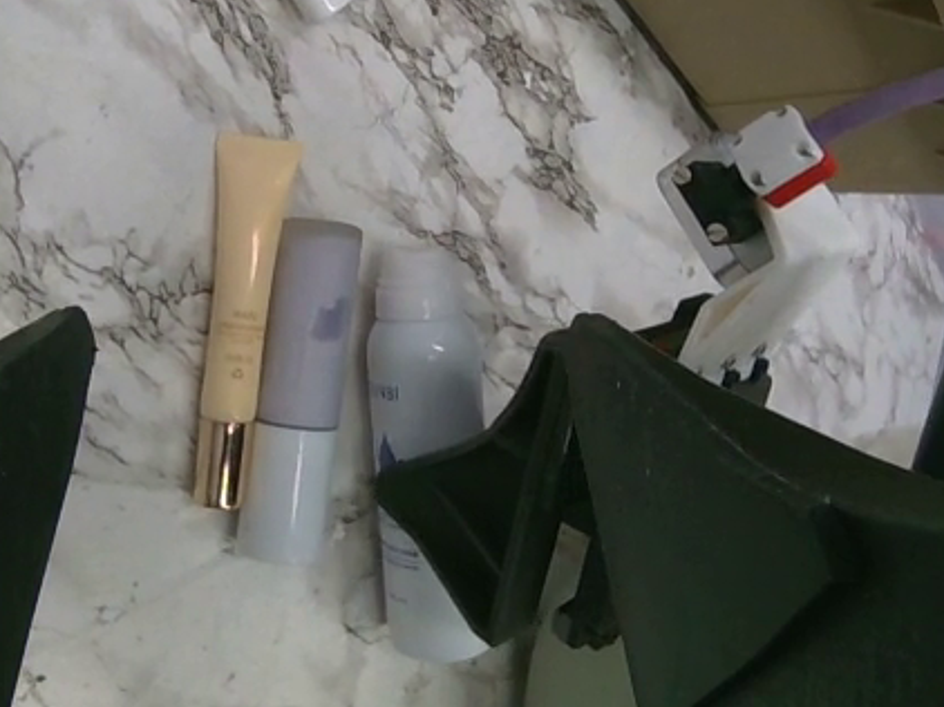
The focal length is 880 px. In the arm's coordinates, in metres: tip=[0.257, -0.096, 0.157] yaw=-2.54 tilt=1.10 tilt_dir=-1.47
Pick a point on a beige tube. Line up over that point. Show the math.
Beige tube: at (253, 166)
Where the gripper would land: (3, 297)
Gap right in the picture ≈ 0.080 m
Gap up in the picture ≈ 0.042 m
Picture right, in the arm's axes = (cos(yaw), sin(yaw)) = (cos(-2.54), sin(-2.54)) = (-0.824, -0.566)
Picture up, in the arm's axes = (-sin(yaw), cos(yaw)) = (0.566, -0.824)
Move = gap right · picture right + gap up · picture up = 0.080 · (-0.824, -0.566) + 0.042 · (0.566, -0.824) = (-0.042, -0.080) m
Goal = tip + move = (0.257, -0.096) + (-0.042, -0.080) = (0.215, -0.176) m
Length of the move = √((-0.042)² + (-0.080)²) = 0.090 m
Lined up already (within 0.02 m)? 0.090 ≥ 0.02, so no
